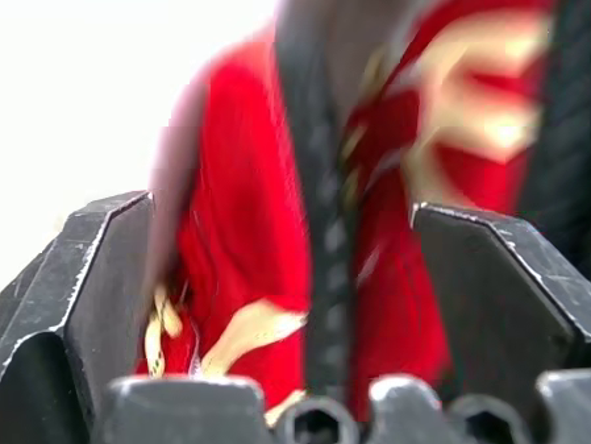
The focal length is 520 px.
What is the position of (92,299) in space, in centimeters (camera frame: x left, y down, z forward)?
(2.7, 1.0, 6.7)

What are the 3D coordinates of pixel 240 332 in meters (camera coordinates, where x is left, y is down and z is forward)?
(0.016, 0.031, 0.148)

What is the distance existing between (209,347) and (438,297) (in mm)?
78

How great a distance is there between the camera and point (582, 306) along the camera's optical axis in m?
0.068

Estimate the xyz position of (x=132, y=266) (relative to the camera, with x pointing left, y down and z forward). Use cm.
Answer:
(2.8, 0.8, 8.8)

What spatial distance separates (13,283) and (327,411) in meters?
0.043

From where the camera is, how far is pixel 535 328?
2.83 inches

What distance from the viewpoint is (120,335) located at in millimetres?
79

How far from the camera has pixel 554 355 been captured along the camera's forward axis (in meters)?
0.069

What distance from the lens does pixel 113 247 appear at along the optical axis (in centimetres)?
7.6

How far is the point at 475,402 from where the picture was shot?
6.2 centimetres

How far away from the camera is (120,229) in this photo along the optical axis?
80mm

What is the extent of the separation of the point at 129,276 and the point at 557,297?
6.2cm

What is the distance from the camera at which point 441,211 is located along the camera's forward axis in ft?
0.319

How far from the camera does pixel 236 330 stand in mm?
149
